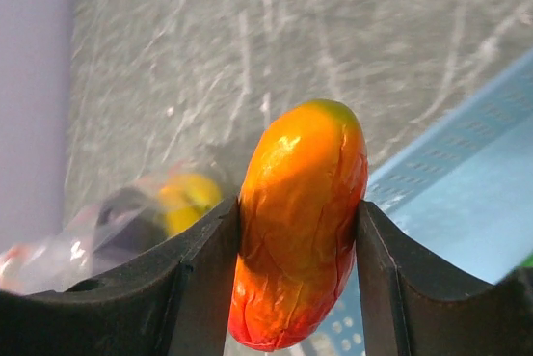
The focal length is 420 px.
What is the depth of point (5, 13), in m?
0.712
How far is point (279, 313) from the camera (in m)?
0.146
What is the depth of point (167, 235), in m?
0.388
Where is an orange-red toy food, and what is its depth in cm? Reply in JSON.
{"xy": [305, 181], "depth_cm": 12.8}
